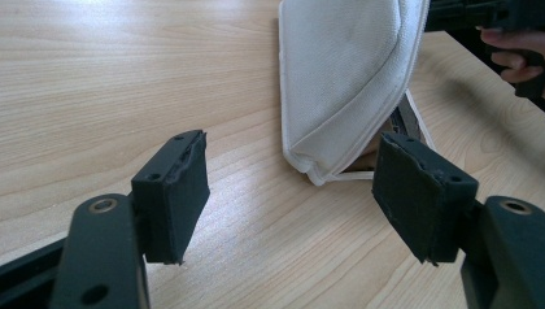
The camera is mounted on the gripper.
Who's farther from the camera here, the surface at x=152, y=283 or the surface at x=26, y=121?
the surface at x=26, y=121
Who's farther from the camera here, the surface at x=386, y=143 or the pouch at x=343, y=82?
the pouch at x=343, y=82
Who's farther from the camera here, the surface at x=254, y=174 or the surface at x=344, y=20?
the surface at x=254, y=174
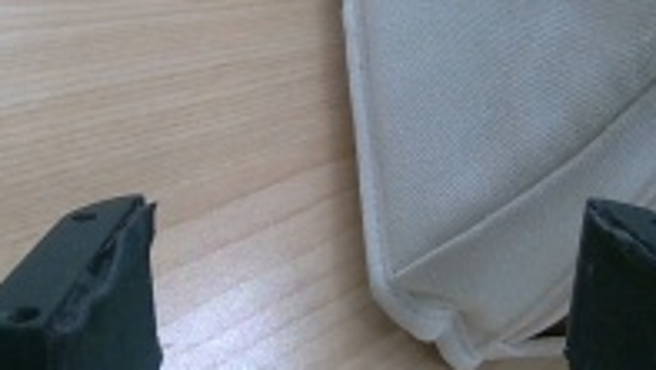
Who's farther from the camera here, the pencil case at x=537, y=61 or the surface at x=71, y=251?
the pencil case at x=537, y=61
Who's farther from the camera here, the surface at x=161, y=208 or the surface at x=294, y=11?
the surface at x=294, y=11
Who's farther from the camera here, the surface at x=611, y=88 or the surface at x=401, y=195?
the surface at x=401, y=195
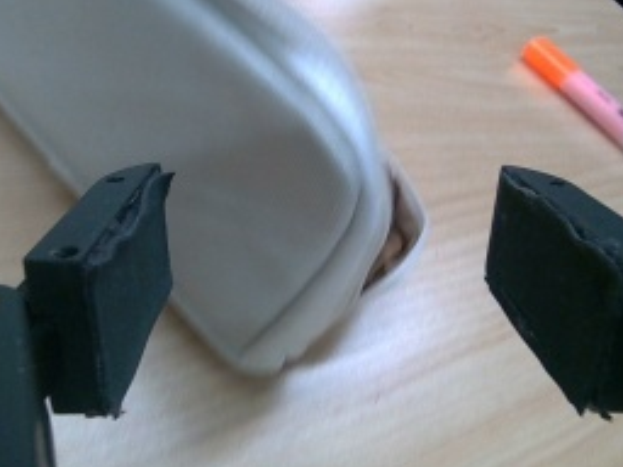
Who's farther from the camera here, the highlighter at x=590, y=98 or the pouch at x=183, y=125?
the highlighter
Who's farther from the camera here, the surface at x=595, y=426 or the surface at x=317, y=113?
the surface at x=595, y=426
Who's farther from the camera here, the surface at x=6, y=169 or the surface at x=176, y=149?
the surface at x=6, y=169
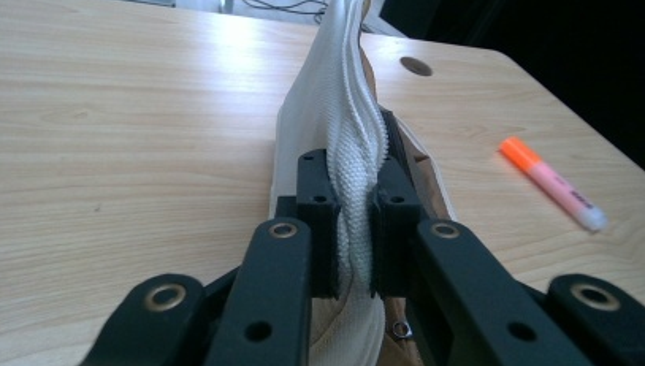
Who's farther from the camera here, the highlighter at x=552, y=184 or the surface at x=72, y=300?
the highlighter at x=552, y=184
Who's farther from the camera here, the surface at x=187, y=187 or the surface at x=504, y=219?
the surface at x=504, y=219
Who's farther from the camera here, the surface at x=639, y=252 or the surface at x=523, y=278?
the surface at x=639, y=252
